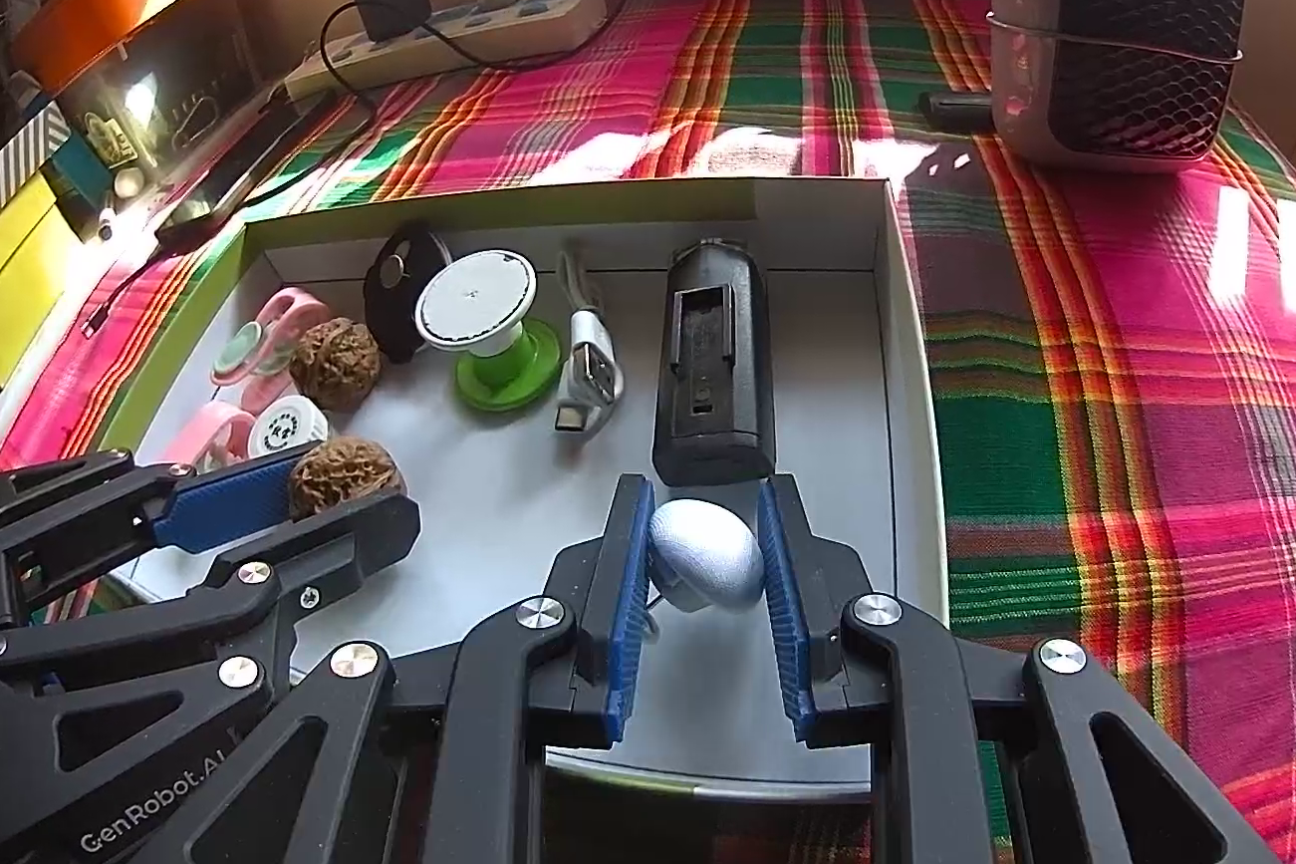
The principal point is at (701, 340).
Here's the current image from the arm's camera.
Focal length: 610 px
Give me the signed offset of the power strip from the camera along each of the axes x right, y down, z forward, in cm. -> [-8.8, -19.1, 32.4]
